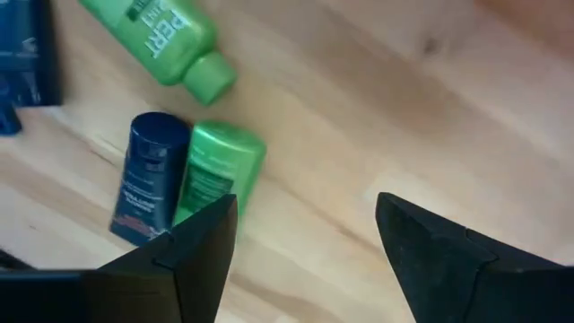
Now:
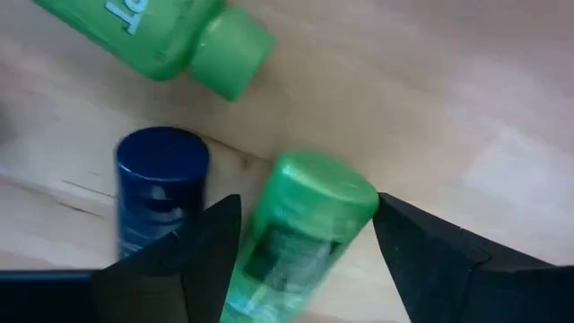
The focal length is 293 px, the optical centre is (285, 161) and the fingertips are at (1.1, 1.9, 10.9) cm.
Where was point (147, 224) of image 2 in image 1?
[141, 170]
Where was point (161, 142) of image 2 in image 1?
[161, 122]
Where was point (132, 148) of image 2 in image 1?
[143, 122]
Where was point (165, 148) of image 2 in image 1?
[162, 126]
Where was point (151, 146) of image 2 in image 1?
[154, 123]
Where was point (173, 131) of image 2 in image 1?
[170, 117]
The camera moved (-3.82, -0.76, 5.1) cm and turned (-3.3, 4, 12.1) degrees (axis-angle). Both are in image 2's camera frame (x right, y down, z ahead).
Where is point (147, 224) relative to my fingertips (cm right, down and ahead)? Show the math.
Match in image 1: (141, 170)
Lens distortion: small
Corrected for the turn = (141, 170) rotated by (3.3, -4, -12.1) degrees = (119, 186)
Shift in y = 186 - 224 = -38 px
Pixels from centre = 186 - 161 = 25 px
Depth = (focal length * move down - pixels from centre * move ahead) / shift = (293 * (-0.76) - 25 * 5.1) / (-38) = (-222.68 - 127.5) / (-38) = -350.18 / (-38) = 9.2 cm
Right of the camera = (x - centre x) * depth / focal length = (147 - 285) * 9.2 / 293 = -4.3 cm
Down from the camera = (y - centre y) * depth / focal length = (224 - 161) * 9.2 / 293 = 2.0 cm
From the fingertips = (right, down, depth) - fingertips = (-4.3, 2.0, 9.2) - (1.1, 1.9, 10.9) = (-5.4, 0.1, -1.7) cm
Between the fingers? no
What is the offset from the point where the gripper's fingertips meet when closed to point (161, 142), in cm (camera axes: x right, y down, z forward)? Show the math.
Match in image 1: (161, 122)
Lens distortion: small
Corrected for the turn = (161, 122) rotated by (3.3, -4, -12.1) degrees = (128, 133)
Shift in x = 128 - 161 = -33 px
Pixels from centre = 128 - 285 = -157 px
Depth = (focal length * move right - pixels from centre * move ahead) / shift = (293 * (-3.82) - (-157) * 5.1) / (-33) = (-1119.26 - (-800.7)) / (-33) = -318.56 / (-33) = 9.7 cm
Right of the camera = (x - centre x) * depth / focal length = (161 - 285) * 9.7 / 293 = -4.1 cm
Down from the camera = (y - centre y) * depth / focal length = (142 - 161) * 9.7 / 293 = -0.6 cm
From the fingertips = (right, down, depth) - fingertips = (-4.1, -0.6, 9.7) - (1.1, 1.9, 10.9) = (-5.2, -2.5, -1.2) cm
Between the fingers? no
